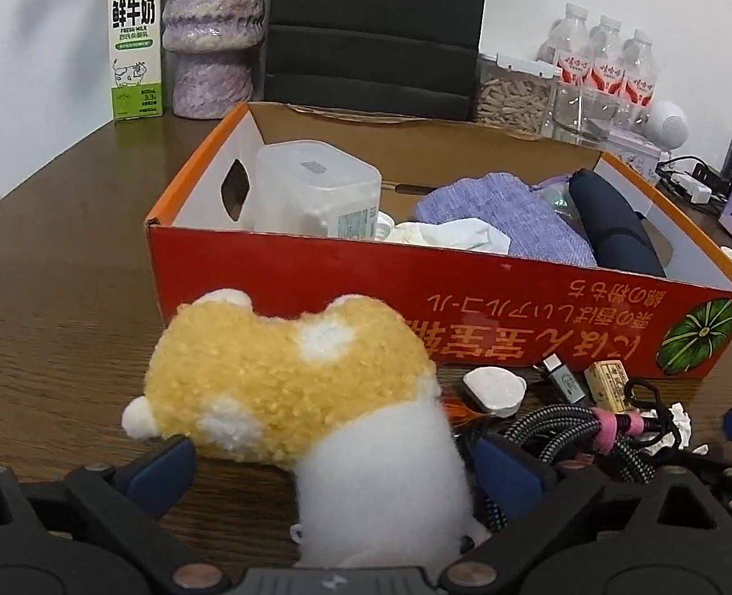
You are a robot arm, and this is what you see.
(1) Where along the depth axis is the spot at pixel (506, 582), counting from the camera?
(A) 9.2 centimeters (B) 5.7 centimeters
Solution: B
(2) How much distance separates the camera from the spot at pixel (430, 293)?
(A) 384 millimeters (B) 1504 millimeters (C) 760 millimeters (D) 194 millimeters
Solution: D
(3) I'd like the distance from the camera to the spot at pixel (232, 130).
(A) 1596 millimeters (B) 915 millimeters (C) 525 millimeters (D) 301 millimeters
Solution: D
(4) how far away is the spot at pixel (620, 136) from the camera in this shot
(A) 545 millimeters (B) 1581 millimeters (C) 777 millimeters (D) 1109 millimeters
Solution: A
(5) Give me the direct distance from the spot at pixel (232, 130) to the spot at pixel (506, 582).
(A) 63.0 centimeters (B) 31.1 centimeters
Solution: B
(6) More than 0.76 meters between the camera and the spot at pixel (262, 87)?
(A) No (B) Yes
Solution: A
